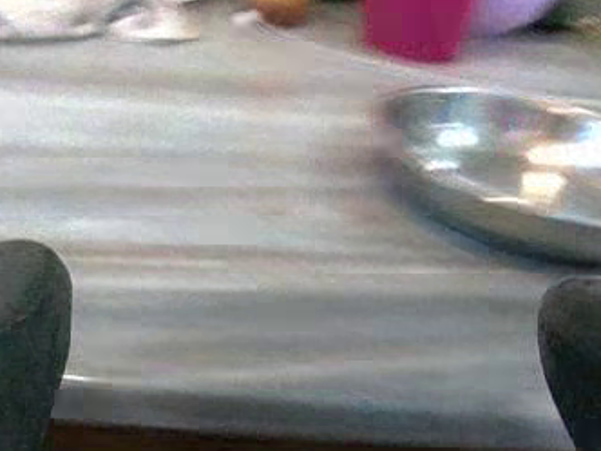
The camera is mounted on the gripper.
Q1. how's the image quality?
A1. pretty blurry, with motion blur

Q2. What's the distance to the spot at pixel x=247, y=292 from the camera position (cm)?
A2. Around 25.0 cm.

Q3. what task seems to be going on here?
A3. it's not clear, but the gripper seems to be moving over a cluttered tabletop with nothing held between its fingers.

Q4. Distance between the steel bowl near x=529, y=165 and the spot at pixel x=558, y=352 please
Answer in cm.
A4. Around 27.4 cm.

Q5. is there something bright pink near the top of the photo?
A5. yes, there's a bright pink object at the top, right of centre.

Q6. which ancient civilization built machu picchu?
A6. the inca built machu picchu in the 15th century.

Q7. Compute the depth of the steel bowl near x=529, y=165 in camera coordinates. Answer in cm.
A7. Around 35.8 cm.

